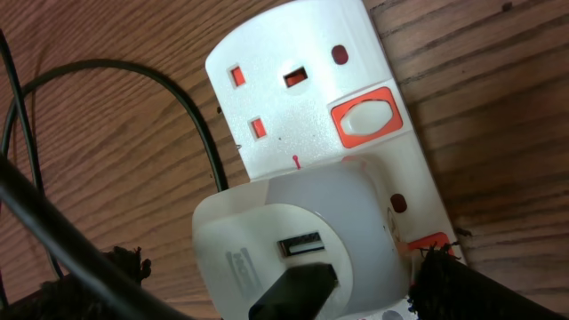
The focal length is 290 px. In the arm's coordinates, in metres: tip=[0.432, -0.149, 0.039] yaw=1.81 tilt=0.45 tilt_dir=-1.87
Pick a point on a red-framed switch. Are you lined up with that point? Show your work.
Red-framed switch: at (364, 120)
Where the gripper would land: (281, 264)
Error right in the image ≈ 0.022 m
Error up in the image ≈ 0.046 m
Image right, in the arm's axes = (cos(yaw), sin(yaw)) = (cos(1.81), sin(1.81)) = (-0.237, 0.972)
Image up, in the arm's axes = (-sin(yaw), cos(yaw)) = (-0.972, -0.237)
Move = error right × image right + error up × image up = 0.022 × (-0.237, 0.972) + 0.046 × (-0.972, -0.237) = (-0.050, 0.010) m
Target = tip + move = (0.432, -0.149) + (-0.050, 0.010) = (0.382, -0.139) m
Distance to move = √((-0.050)² + 0.010²) = 0.051 m
Lined up (within 0.02 m)? 0.051 ≥ 0.02, so no
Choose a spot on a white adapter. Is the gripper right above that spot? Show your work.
White adapter: at (293, 223)
Where the gripper would land: (281, 264)
Error right in the image ≈ 0.009 m
Error up in the image ≈ 0.020 m
Image right, in the arm's axes = (cos(yaw), sin(yaw)) = (cos(1.81), sin(1.81)) = (-0.237, 0.972)
Image up, in the arm's axes = (-sin(yaw), cos(yaw)) = (-0.972, -0.237)
Move = error right × image right + error up × image up = 0.009 × (-0.237, 0.972) + 0.020 × (-0.972, -0.237) = (-0.022, 0.004) m
Target = tip + move = (0.432, -0.149) + (-0.022, 0.004) = (0.410, -0.145) m
Distance to move = √((-0.022)² + 0.004²) = 0.022 m
Lined up (within 0.02 m)? 0.022 ≥ 0.02, so no
